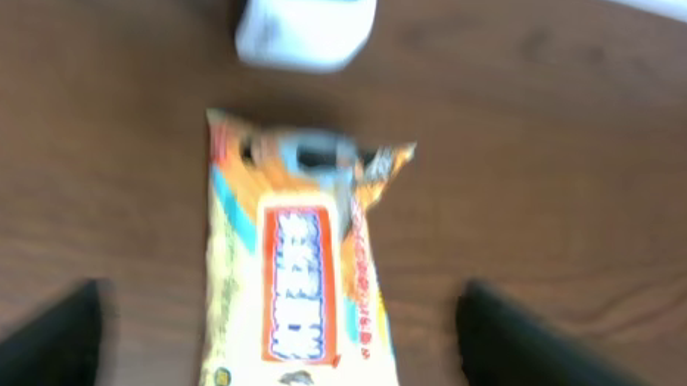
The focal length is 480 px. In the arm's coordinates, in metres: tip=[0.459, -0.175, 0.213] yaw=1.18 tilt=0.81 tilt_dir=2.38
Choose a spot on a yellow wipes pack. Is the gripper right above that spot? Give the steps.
Yellow wipes pack: pixel (297, 338)
Going straight down, the gripper lands at: (143, 286)
Error right in the picture ≈ 0.083 m
Error up in the picture ≈ -0.028 m
Picture right, in the arm's axes = (cos(yaw), sin(yaw)) = (cos(1.18), sin(1.18)) = (0.381, 0.925)
Picture up, in the arm's axes = (-sin(yaw), cos(yaw)) = (-0.925, 0.381)
Move = error right · picture right + error up · picture up = 0.083 · (0.381, 0.925) + (-0.028) · (-0.925, 0.381) = (0.058, 0.066) m
Target = tip + move = (0.459, -0.175) + (0.058, 0.066) = (0.517, -0.109) m
Distance to move = √(0.058² + 0.066²) = 0.088 m
Lined up (within 0.02 m)? 0.088 ≥ 0.02, so no
